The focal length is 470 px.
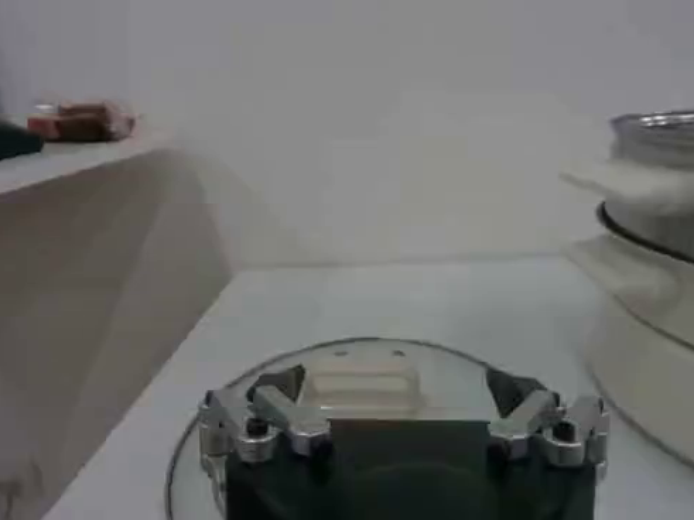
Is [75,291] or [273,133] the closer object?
[273,133]

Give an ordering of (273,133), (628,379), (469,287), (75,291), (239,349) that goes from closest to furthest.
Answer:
1. (628,379)
2. (239,349)
3. (469,287)
4. (273,133)
5. (75,291)

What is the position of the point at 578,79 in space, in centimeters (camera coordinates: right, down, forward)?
(30.8, -23.9, 59.8)

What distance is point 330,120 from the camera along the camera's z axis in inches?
25.53

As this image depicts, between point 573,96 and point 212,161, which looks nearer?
point 573,96

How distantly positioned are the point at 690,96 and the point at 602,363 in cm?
44.1

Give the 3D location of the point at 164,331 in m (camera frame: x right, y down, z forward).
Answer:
(-0.297, 0.117, 0.782)

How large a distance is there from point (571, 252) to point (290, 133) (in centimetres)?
43.4

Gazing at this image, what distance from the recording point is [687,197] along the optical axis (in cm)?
25.5

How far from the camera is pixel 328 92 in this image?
25.04 inches

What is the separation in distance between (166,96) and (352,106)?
0.851 feet

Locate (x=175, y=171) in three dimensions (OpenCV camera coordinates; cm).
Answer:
(-24.7, -12.9, 69.3)

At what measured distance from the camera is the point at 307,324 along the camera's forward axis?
0.537 meters

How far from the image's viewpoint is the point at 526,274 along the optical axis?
24.50 inches

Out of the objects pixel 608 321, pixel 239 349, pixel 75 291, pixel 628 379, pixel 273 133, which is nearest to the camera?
pixel 628 379

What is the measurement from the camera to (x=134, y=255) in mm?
742

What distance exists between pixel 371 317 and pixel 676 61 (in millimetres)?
517

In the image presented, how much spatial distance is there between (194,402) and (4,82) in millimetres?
567

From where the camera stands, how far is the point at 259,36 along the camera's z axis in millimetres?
621

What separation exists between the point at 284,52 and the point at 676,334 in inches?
21.74

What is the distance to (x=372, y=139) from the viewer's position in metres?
0.650

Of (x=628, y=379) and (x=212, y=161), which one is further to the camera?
(x=212, y=161)

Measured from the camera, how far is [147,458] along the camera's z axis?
0.351 m
